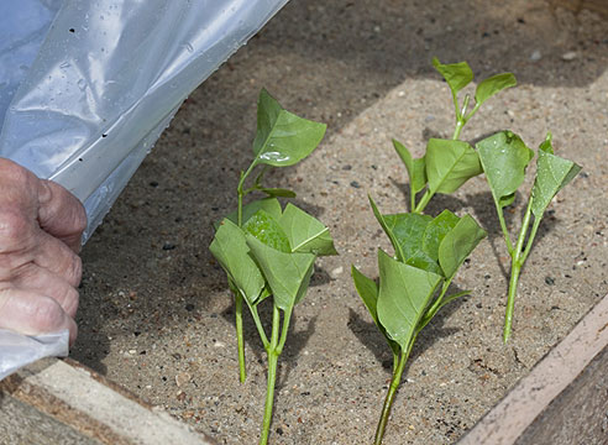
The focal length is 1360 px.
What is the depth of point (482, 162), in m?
0.816
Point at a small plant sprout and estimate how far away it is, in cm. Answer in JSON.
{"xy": [503, 193], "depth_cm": 82.1}
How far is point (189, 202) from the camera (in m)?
0.934
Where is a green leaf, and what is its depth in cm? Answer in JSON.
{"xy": [403, 297], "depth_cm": 71.8}
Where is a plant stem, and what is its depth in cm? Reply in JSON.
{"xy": [515, 272], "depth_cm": 81.4}
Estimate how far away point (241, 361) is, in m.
0.781
